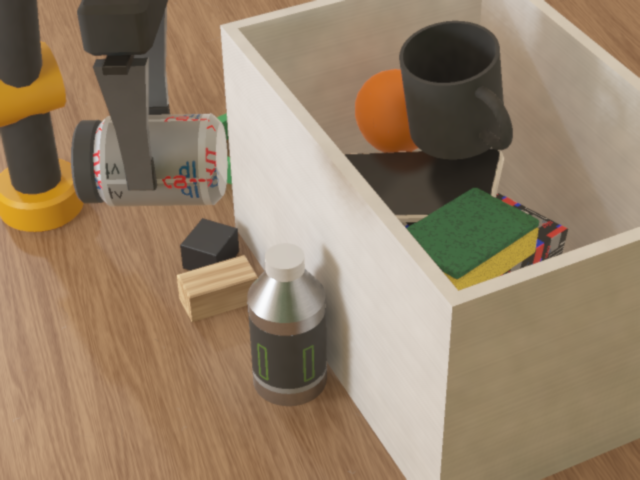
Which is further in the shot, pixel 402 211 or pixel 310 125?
pixel 402 211

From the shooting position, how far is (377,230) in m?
0.883

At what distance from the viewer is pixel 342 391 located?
1050mm

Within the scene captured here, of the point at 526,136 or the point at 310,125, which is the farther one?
the point at 526,136

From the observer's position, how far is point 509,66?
1.155m

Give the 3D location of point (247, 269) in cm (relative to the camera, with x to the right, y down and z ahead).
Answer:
(-6.3, 2.6, 112.0)

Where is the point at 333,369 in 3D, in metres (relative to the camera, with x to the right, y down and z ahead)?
(0.011, 0.107, 1.066)

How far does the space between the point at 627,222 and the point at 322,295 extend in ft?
0.865

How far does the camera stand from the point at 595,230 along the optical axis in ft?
3.622

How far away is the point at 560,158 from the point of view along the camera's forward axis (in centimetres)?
112.1

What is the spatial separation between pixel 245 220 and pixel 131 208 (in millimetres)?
130

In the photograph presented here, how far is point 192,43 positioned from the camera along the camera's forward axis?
1460mm

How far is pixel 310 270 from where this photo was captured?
1.043m

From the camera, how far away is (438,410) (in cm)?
87.9

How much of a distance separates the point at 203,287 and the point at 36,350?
0.151m

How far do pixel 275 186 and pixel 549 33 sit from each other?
0.264 metres
